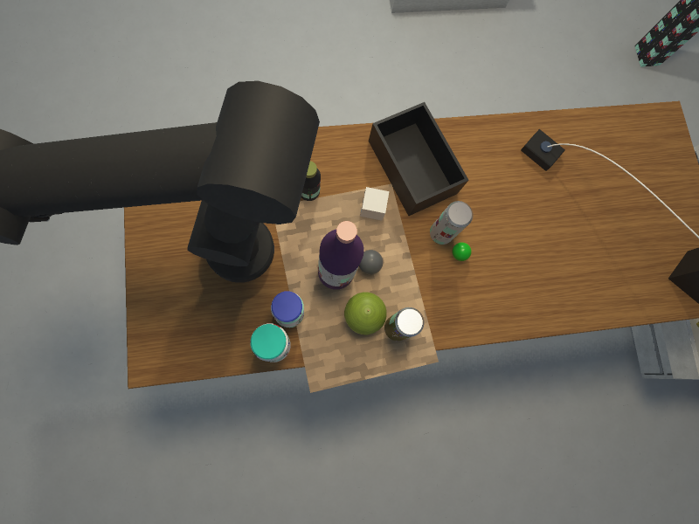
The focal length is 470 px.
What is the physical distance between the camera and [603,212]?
3.517ft

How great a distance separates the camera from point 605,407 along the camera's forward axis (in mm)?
1645

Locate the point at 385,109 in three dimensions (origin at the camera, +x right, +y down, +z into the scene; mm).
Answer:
(140, -589, 1832)

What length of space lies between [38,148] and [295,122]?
290mm

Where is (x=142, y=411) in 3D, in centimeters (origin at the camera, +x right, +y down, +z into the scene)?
(-66.3, 48.1, 152.3)

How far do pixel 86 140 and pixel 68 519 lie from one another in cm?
141.7

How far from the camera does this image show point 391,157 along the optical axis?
0.98 meters

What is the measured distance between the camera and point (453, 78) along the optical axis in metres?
1.89

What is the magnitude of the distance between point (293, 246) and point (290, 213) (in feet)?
1.67

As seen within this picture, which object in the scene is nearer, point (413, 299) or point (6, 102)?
point (413, 299)

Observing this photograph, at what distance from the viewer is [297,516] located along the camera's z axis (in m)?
1.49

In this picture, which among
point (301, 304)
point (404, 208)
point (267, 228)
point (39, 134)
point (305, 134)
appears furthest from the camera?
point (39, 134)

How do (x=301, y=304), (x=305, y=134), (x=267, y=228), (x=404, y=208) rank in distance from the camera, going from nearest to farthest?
(x=305, y=134) → (x=301, y=304) → (x=267, y=228) → (x=404, y=208)

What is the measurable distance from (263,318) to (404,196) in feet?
1.27

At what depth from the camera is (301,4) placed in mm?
1906

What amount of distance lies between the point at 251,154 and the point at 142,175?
12.6cm

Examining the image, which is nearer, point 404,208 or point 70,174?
point 70,174

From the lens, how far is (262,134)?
0.46m

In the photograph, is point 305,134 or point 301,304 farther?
point 301,304

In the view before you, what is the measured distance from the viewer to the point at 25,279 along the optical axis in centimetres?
158.5

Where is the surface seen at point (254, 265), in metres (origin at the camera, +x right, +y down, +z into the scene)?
(-0.189, 0.008, 0.946)

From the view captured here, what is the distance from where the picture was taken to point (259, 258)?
951 millimetres

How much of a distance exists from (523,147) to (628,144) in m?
0.27
